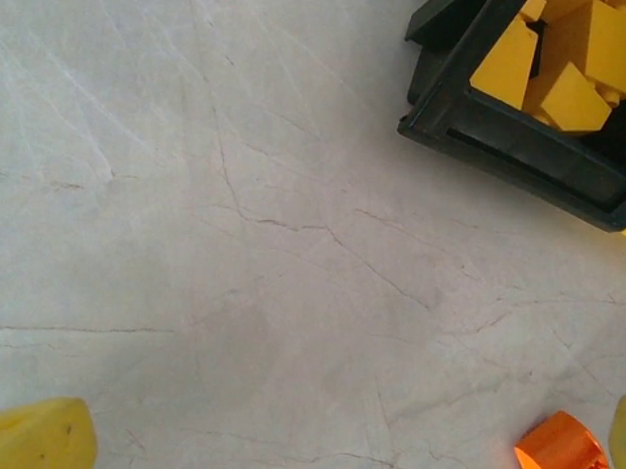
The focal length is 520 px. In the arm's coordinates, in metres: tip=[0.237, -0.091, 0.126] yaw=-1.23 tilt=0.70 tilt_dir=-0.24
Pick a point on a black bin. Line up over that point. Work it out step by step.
Black bin: pixel (610, 174)
Where the gripper would land: (223, 355)
Error right in the picture ≈ 0.152 m
Error up in the picture ≈ 0.071 m
Picture right, in the arm's axes = (cos(yaw), sin(yaw)) = (cos(-1.23), sin(-1.23)) = (0.334, -0.942)
Picture up, in the arm's axes = (-sin(yaw), cos(yaw)) = (0.942, 0.334)
Move = error right × picture right + error up × picture up = 0.152 × (0.334, -0.942) + 0.071 × (0.942, 0.334) = (0.118, -0.119) m
Target = tip + move = (0.237, -0.091) + (0.118, -0.119) = (0.355, -0.210) m
Length of the move = √(0.118² + (-0.119)²) = 0.168 m
Lined up before the move (within 0.02 m)? 0.168 ≥ 0.02, so no
